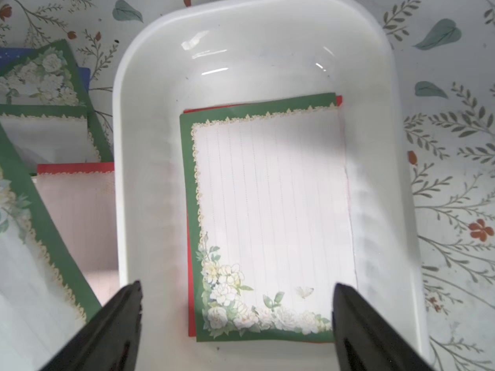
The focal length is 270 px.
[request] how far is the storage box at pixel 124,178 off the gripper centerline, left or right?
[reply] Left: 74 millimeters.
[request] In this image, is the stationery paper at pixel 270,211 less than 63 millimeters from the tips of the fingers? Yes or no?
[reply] No.
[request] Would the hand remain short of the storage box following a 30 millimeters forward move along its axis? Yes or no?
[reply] Yes.
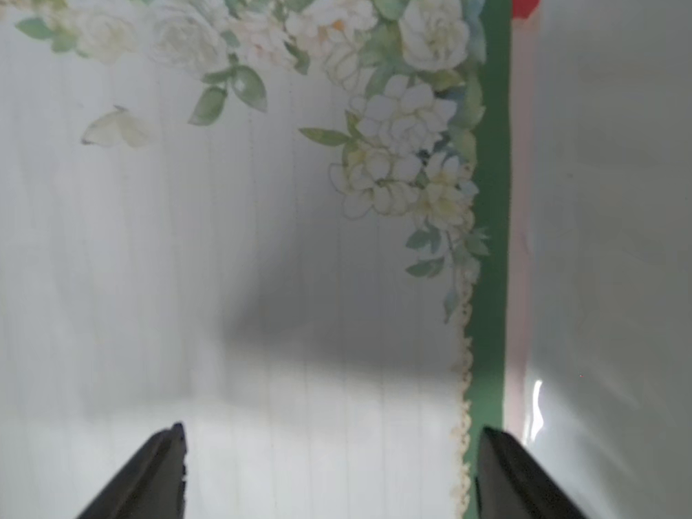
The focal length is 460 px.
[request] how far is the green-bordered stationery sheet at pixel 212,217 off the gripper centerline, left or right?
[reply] Left: 29 millimeters.
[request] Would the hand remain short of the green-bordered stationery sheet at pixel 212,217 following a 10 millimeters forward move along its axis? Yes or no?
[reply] Yes.
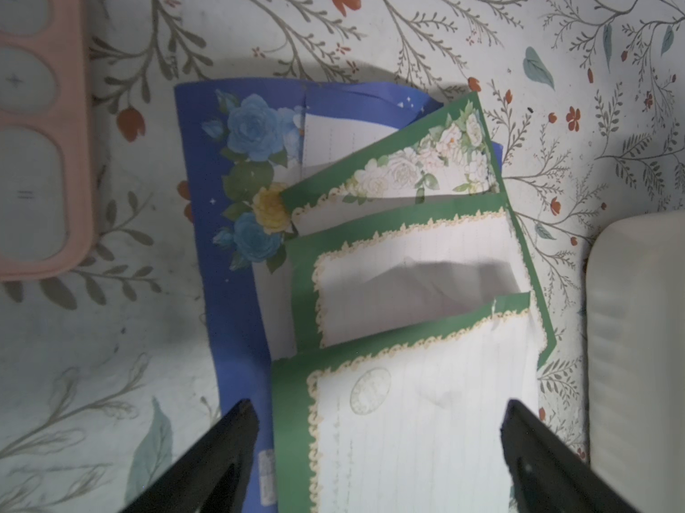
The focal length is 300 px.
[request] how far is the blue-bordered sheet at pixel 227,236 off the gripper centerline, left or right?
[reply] Left: 57 millimeters.
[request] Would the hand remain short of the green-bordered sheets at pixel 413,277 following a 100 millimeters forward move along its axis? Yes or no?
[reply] No.
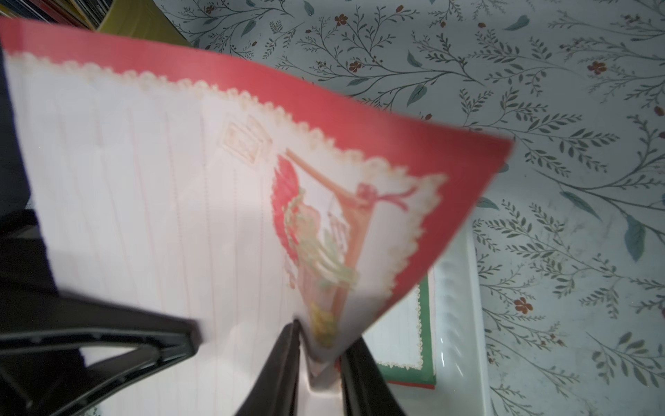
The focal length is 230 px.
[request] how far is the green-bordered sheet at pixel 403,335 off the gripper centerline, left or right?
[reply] Right: 83 millimeters.
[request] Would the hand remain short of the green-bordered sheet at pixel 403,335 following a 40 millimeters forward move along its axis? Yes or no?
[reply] Yes.
